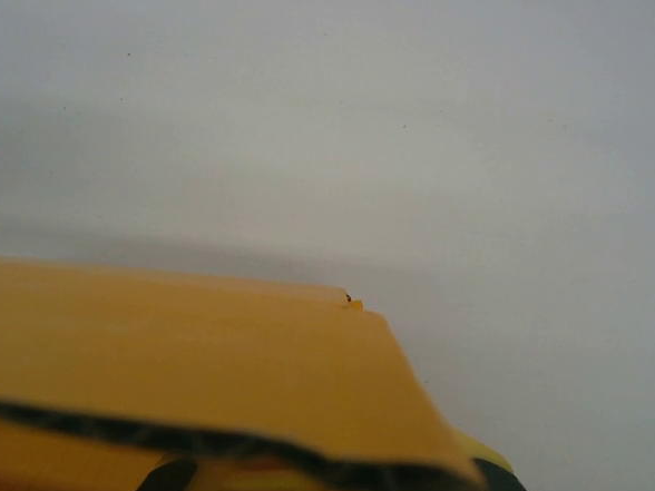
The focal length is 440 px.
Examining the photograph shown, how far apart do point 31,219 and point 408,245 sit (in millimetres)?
191

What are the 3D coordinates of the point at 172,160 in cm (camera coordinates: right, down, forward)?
(-8.7, -4.8, 24.4)

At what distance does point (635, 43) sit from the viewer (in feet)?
1.023

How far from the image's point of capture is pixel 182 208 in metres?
0.224

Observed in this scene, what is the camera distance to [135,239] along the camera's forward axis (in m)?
0.213

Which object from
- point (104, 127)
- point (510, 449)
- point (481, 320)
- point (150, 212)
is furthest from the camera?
point (104, 127)

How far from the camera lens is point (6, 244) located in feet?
0.693

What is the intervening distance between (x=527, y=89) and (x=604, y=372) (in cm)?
18.7

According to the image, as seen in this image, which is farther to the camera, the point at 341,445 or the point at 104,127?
the point at 104,127

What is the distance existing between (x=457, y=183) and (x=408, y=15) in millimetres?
175

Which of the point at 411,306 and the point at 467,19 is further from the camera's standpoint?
the point at 467,19

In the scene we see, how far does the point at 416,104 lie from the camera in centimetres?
27.3

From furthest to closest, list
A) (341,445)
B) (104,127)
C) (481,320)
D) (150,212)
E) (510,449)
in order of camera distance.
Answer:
(104,127) > (150,212) > (481,320) > (510,449) > (341,445)

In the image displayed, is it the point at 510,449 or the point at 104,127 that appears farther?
the point at 104,127

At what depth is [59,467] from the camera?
0.155m

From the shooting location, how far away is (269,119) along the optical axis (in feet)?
0.864

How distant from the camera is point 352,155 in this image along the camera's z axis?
24.7cm

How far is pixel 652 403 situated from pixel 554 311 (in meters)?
0.048

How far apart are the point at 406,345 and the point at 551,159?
145 millimetres

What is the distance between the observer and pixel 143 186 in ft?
0.764

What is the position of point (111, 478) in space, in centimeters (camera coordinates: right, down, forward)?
(-7.7, 8.3, 15.3)

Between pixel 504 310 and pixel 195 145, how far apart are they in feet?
0.612

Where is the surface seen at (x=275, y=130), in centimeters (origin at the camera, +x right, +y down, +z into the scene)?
(-3.1, -6.8, 25.8)
